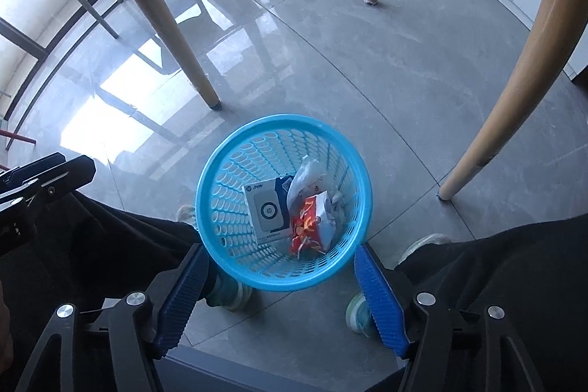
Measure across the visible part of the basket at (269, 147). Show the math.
Actual size ≈ 26.3 cm
Opposite edges: (235, 277), (332, 128)
Apparent size = √((332 − 235)² + (277 − 128)²) = 178 px
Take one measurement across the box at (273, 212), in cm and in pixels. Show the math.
Actual size ≈ 11.8 cm
Opposite edges: (267, 180), (279, 239)
Apparent size = √((279 − 267)² + (239 − 180)²) = 60 px
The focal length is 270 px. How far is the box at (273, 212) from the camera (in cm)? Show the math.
Depth = focal length × actual size ÷ apparent size = 270 × 11.8 ÷ 60 = 53.1 cm
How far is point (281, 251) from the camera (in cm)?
52.7
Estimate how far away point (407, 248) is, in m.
0.55
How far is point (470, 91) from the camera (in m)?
0.58
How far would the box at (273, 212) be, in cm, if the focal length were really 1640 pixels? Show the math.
Depth = focal length × actual size ÷ apparent size = 1640 × 11.8 ÷ 60 = 322.5 cm
